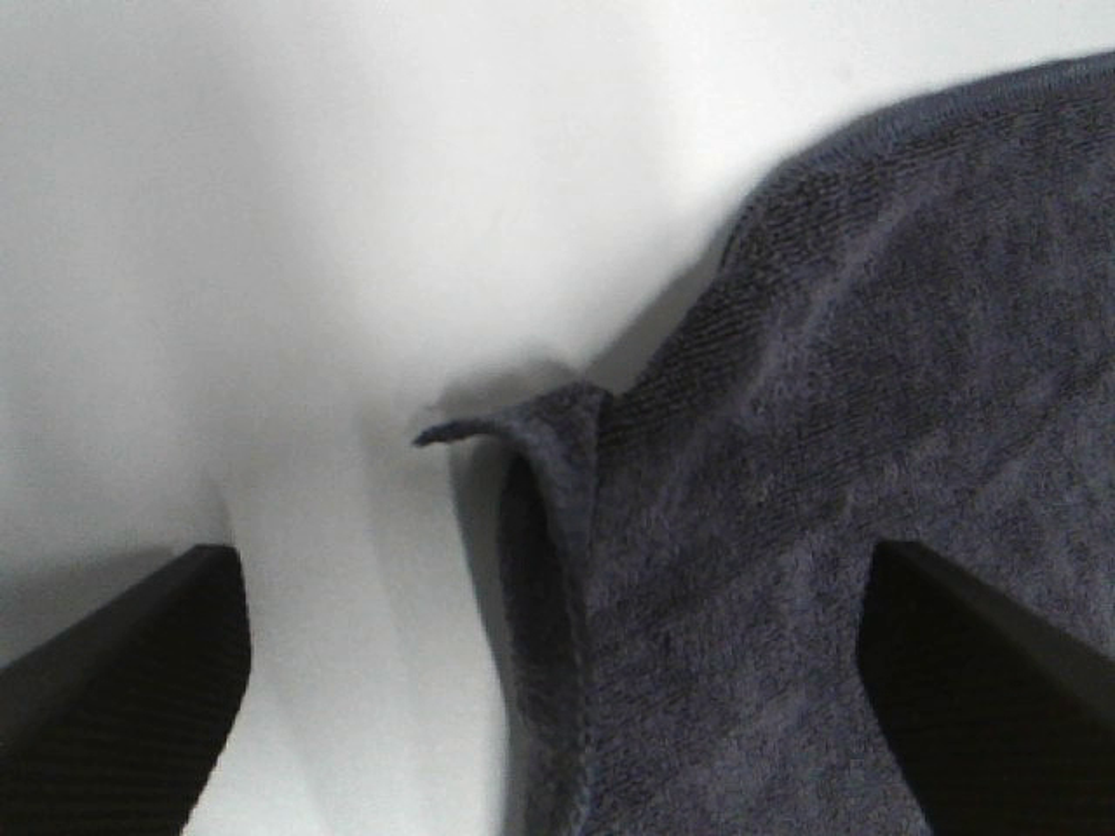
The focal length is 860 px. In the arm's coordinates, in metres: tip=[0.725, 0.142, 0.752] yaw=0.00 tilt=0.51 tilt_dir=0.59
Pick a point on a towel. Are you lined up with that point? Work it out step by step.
Towel: at (560, 453)
Where the gripper would land: (490, 559)
Error right in the image ≈ 0.006 m
Error up in the image ≈ 0.020 m
Image right, in the arm's axes = (cos(yaw), sin(yaw)) = (cos(0.00), sin(0.00)) = (1.000, 0.000)
Image up, in the arm's axes = (-sin(yaw), cos(yaw)) = (0.000, 1.000)
Move = error right · image right + error up · image up = 0.006 · (1.000, 0.000) + 0.020 · (0.000, 1.000) = (0.006, 0.020) m
Goal = tip + move = (0.725, 0.142) + (0.006, 0.020) = (0.731, 0.162) m
Length of the move = √(0.006² + 0.020²) = 0.021 m
Lined up (within 0.02 m)? 0.021 ≥ 0.02, so no
